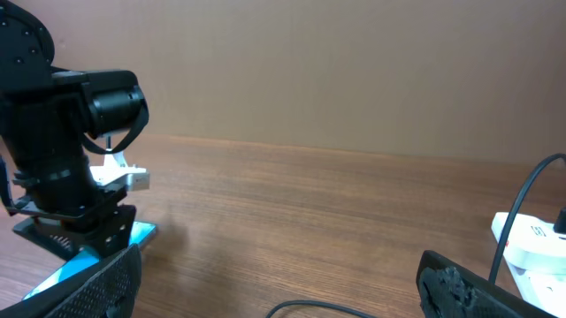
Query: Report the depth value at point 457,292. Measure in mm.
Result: About 75 mm from the camera.
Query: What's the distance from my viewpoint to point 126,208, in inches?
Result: Approximately 12.7 in.
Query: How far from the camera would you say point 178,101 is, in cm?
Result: 71.2 cm from the camera.
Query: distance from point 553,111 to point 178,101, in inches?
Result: roughly 29.6 in
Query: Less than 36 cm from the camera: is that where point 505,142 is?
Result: no
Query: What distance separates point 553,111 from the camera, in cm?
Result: Depth: 47.7 cm.
